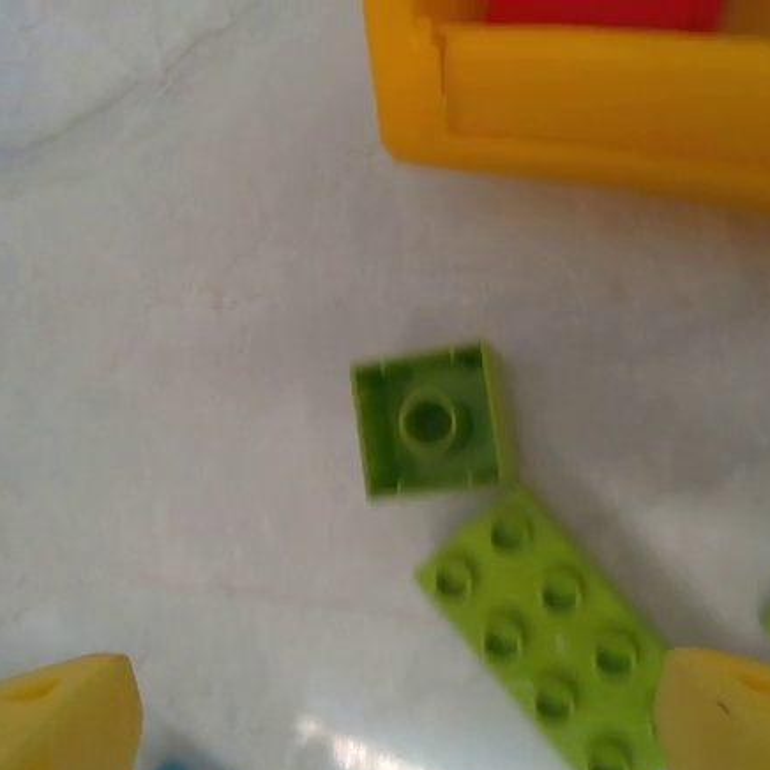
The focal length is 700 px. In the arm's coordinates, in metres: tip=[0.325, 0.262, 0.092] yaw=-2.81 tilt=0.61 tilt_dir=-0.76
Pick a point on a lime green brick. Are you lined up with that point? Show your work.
Lime green brick: pixel (530, 601)
Going straight down, the gripper lands at: (479, 606)
Gap right in the image ≈ 0.011 m
Gap up in the image ≈ 0.001 m
Image right, in the arm's axes = (cos(yaw), sin(yaw)) = (cos(-2.81), sin(-2.81)) = (-0.946, -0.326)
Image up, in the arm's axes = (-sin(yaw), cos(yaw)) = (0.326, -0.946)
Move = gap right × image right + gap up × image up = 0.011 × (-0.946, -0.326) + 0.001 × (0.326, -0.946) = (-0.010, -0.005) m
Target = tip + move = (0.325, 0.262) + (-0.010, -0.005) = (0.315, 0.257) m
Distance to move = √((-0.010)² + (-0.005)²) = 0.011 m
Lined up (within 0.02 m)? 0.011 < 0.02, so yes
